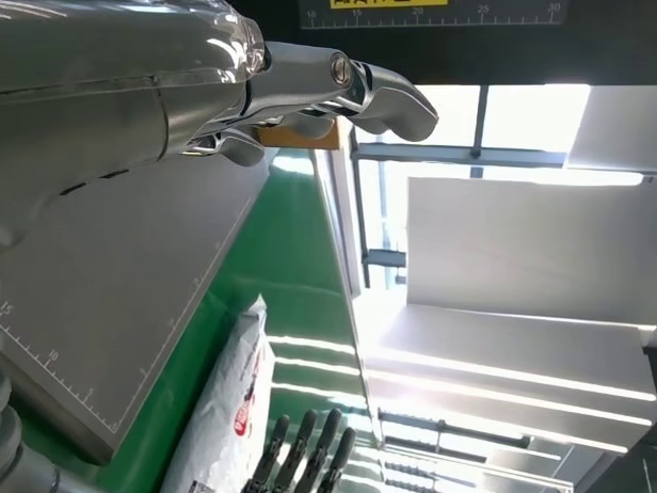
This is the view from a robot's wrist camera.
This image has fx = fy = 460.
The camera sees pixel <620, 241> at a depth of 3.0 m.
From the viewpoint of this photo, pixel <619, 420> is 3.5 m away.
From the camera's viewpoint, the farther of pixel <645, 144> and pixel <546, 354> is pixel <546, 354>.
